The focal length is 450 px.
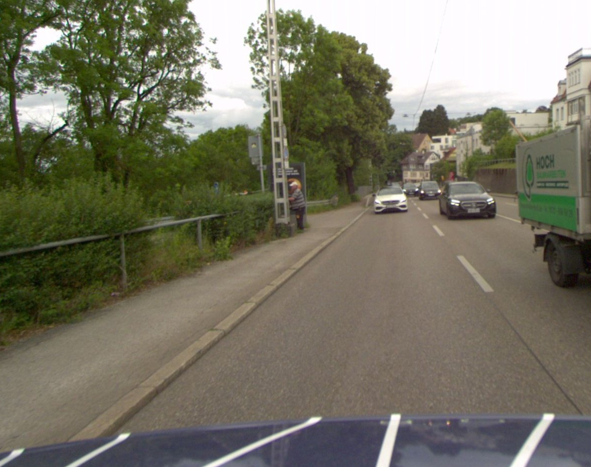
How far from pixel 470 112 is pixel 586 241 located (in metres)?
41.0

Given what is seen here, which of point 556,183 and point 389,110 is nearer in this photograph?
point 556,183

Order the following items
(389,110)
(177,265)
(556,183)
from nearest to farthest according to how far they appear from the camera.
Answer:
(556,183)
(177,265)
(389,110)

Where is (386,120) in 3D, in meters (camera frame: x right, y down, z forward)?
(8.50, -10.27, 39.95)

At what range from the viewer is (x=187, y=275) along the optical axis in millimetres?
9057

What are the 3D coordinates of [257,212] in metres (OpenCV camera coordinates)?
(-0.90, -0.60, 12.99)

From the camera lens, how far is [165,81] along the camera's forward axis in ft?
95.9

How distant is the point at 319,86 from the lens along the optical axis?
123 ft

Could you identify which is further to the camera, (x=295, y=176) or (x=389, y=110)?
(x=389, y=110)

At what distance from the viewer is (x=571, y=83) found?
44547mm

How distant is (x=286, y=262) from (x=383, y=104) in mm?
33434

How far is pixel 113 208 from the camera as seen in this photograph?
23.7 feet

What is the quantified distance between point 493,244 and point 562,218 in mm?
5234

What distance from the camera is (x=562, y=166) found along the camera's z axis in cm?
526

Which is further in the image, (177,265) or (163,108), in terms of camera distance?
(163,108)

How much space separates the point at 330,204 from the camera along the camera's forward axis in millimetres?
30345

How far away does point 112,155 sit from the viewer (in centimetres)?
2358

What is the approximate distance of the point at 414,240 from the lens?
486 inches

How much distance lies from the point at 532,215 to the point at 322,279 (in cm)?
393

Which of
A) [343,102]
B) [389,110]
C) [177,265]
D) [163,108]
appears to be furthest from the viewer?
[389,110]

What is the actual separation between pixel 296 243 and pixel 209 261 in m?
3.71

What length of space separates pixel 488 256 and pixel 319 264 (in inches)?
143

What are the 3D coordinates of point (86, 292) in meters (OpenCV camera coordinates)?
(-2.58, 0.73, 6.77)
